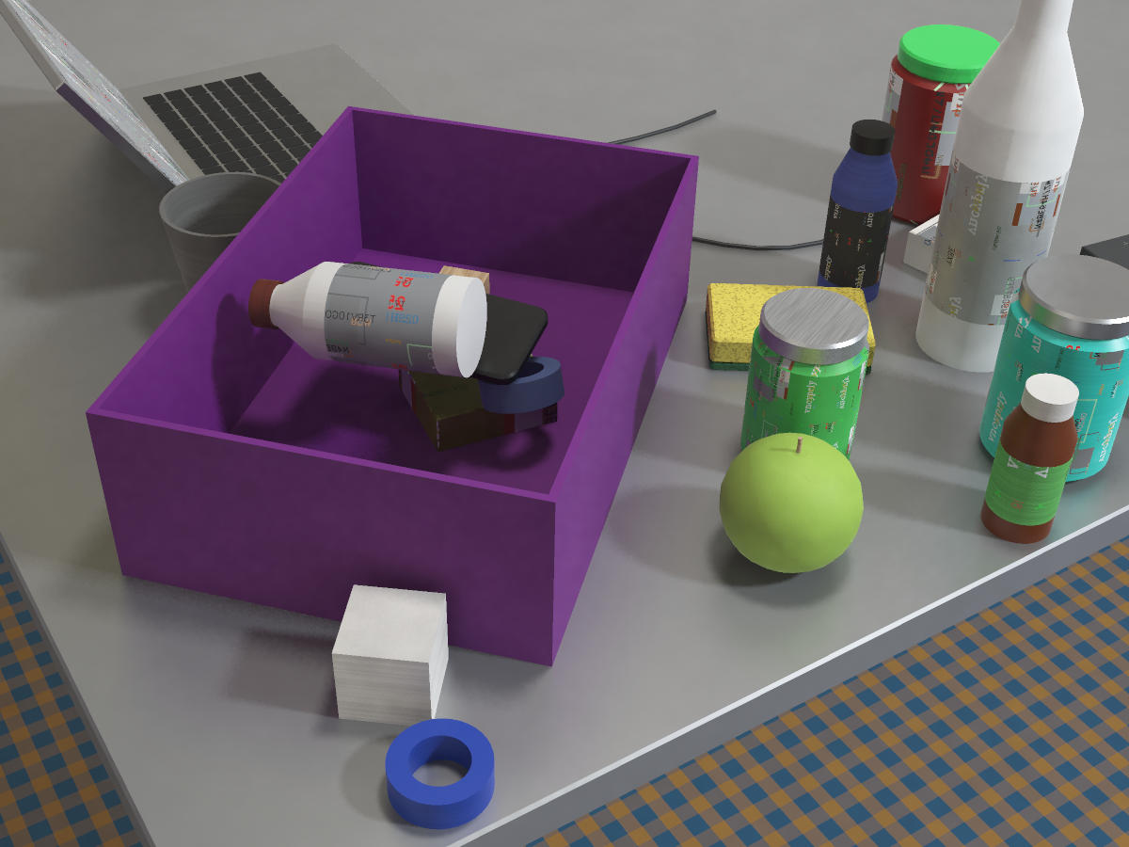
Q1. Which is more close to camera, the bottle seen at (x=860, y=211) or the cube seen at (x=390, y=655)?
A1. the cube

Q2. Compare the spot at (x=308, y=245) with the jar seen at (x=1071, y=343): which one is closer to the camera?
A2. the jar seen at (x=1071, y=343)

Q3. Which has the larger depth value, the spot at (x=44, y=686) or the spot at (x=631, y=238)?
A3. the spot at (x=44, y=686)

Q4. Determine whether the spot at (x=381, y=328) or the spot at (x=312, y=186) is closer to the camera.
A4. the spot at (x=381, y=328)

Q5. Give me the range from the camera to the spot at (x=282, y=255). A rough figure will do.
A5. 100cm

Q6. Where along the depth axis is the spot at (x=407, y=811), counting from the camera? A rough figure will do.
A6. 73cm

